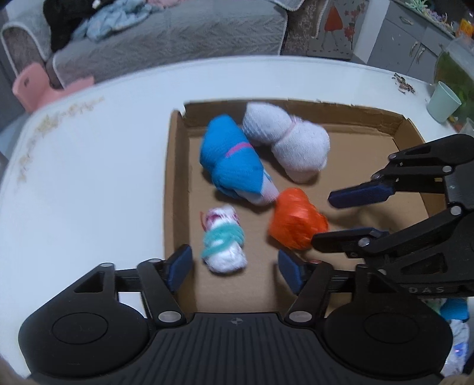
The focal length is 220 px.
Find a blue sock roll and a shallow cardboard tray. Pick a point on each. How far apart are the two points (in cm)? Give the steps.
Blue sock roll: pixel (233, 166), depth ~ 17.1 cm
Shallow cardboard tray: pixel (174, 183), depth ~ 16.6 cm
Gap in the image plane ~ 4.8 cm
Depth gap = 17.1 - 16.6 = 0.5 cm
Distance = sqrt(gap in the image plane**2 + depth gap**2) = sqrt(4.8**2 + 0.5**2) = 4.8 cm
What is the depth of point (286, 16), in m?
0.717
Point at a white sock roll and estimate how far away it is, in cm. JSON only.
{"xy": [293, 145], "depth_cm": 17.9}
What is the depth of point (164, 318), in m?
0.060
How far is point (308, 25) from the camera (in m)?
0.791
